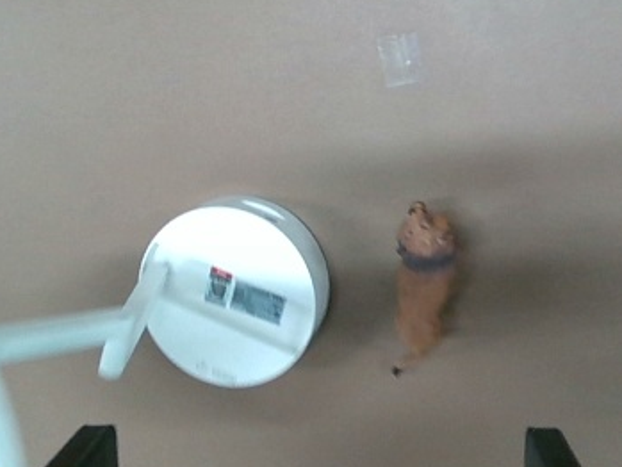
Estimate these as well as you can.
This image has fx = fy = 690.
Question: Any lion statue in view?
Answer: Yes

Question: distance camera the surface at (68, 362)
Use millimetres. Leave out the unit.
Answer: 522

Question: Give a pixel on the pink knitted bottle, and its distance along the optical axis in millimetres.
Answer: No pink knitted bottle visible

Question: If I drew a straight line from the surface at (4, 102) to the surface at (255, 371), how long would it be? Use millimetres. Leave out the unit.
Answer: 250

